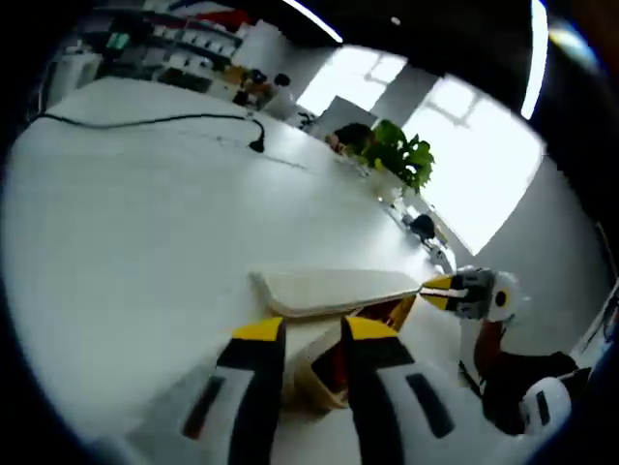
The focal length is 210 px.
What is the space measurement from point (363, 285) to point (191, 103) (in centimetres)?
65.2

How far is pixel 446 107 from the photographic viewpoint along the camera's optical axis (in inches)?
73.64

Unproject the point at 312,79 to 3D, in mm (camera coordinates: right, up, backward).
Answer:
(-50, 3085, -3348)

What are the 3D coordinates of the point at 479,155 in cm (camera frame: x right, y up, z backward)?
(195.1, 88.1, -169.4)

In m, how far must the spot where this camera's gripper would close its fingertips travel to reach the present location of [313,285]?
0.045

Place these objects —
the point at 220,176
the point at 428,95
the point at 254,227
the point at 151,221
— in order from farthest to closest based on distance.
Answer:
the point at 428,95 > the point at 220,176 > the point at 254,227 > the point at 151,221

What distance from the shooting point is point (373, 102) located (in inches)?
102.40

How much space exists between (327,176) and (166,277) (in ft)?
1.721

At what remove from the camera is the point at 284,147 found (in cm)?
56.6

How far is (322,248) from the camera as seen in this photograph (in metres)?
0.263

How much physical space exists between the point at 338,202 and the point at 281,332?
374 millimetres

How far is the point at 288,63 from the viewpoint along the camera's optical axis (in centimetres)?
373.5

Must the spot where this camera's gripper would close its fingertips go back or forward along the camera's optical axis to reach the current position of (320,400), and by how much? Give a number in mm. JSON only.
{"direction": "back", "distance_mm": 36}

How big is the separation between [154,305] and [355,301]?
0.160 metres

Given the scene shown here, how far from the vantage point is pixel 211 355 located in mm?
91

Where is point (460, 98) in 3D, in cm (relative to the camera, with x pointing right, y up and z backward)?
(190.8, 171.8, -170.2)

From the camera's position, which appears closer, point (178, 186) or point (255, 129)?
point (178, 186)

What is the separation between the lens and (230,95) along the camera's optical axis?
6.728 ft

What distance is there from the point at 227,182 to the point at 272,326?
0.206m

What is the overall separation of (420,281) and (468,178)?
7.323ft

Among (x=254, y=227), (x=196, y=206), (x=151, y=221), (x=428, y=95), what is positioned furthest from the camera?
(x=428, y=95)

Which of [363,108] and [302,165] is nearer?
[302,165]

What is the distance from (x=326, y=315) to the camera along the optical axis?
175 mm

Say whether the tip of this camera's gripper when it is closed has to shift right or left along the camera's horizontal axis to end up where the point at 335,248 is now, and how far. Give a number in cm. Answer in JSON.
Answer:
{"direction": "right", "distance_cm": 3.0}

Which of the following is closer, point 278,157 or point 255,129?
point 278,157

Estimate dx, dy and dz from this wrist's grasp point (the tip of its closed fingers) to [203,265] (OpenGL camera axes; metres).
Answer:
(-0.083, 0.023, -0.012)

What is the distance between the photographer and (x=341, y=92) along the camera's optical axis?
295.7cm
